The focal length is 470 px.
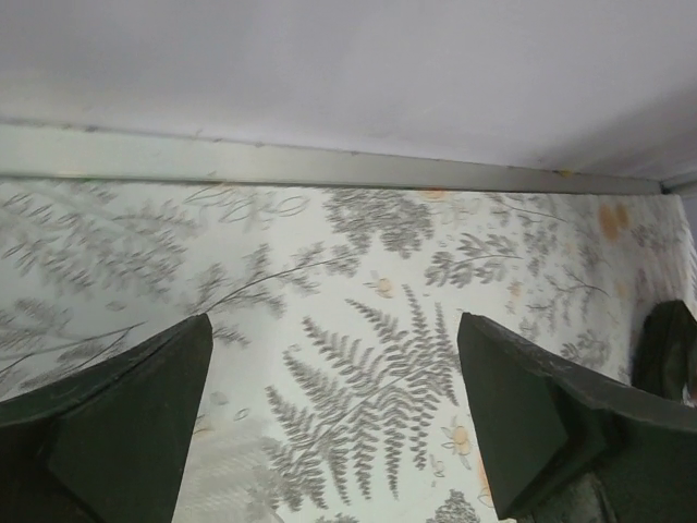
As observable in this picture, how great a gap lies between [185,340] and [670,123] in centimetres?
40.2

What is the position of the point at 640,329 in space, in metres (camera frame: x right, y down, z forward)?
(0.286, 0.067, 0.457)

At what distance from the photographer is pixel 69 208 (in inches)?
6.71

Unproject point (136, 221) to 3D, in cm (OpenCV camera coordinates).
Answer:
(-8.4, -1.6, 18.4)

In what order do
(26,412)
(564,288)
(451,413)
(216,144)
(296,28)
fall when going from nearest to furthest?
(26,412) < (296,28) < (216,144) < (451,413) < (564,288)

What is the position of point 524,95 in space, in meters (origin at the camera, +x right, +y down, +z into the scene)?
(0.094, -0.089, 0.253)

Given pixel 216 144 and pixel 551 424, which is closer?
pixel 551 424

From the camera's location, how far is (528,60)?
8.33 inches

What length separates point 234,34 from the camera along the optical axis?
151 millimetres

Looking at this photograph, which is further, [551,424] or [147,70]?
[147,70]

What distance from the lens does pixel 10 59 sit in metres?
0.140

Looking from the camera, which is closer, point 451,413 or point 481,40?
point 481,40

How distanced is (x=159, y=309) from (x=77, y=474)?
116mm

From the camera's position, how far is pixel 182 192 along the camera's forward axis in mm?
199

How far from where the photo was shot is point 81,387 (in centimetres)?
8.7

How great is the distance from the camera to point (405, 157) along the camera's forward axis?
312 mm

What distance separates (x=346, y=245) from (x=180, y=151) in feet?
0.308

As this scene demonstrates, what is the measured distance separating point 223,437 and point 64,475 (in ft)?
0.410

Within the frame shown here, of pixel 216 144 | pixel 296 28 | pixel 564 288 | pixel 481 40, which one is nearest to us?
pixel 296 28

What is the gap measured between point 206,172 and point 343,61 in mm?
80

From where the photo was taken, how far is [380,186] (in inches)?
11.29

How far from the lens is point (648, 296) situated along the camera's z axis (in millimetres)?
484

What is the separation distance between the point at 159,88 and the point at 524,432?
16.7cm
